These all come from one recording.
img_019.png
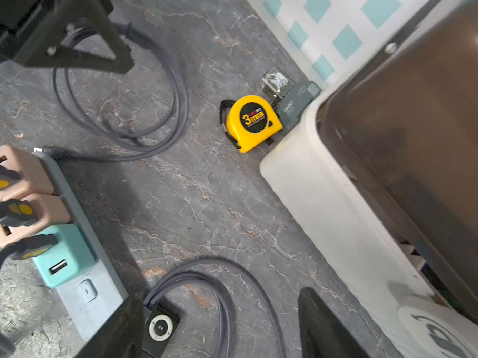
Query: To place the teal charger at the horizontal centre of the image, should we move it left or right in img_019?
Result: right
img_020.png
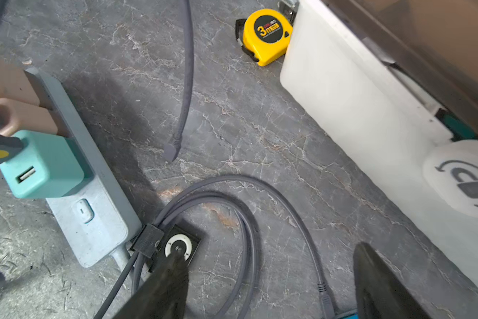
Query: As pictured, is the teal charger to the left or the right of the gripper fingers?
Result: left
